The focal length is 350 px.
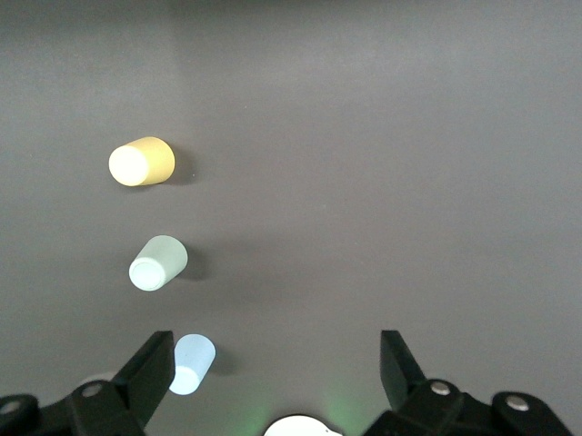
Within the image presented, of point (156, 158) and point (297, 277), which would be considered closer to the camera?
point (156, 158)

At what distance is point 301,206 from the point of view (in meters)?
0.594

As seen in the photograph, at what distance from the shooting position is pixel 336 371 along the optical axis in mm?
681

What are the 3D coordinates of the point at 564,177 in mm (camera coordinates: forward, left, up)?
(583, -453, 70)

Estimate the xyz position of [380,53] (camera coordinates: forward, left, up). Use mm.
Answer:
(531, -132, 253)

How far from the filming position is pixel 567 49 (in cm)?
53.1

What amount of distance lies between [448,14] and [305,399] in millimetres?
719

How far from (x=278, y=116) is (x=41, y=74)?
0.371 metres

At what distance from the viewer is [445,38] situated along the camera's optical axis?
52.6 centimetres

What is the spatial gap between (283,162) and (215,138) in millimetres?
116

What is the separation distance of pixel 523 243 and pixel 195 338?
615mm

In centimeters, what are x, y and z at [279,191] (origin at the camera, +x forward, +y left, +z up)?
(58.7, 2.3, 4.7)

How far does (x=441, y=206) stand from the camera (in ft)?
1.953

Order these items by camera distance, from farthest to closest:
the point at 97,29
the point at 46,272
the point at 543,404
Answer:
the point at 46,272, the point at 97,29, the point at 543,404

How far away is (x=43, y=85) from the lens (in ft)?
1.779

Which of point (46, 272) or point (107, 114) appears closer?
point (107, 114)

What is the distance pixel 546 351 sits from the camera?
67.2 cm

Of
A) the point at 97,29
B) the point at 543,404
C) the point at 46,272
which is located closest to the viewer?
the point at 543,404

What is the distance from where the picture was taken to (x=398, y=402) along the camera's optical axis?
12.3cm

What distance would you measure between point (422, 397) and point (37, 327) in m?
0.769

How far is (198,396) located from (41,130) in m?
0.558

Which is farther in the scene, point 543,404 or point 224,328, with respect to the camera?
point 224,328

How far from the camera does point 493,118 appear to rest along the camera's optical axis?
557 millimetres
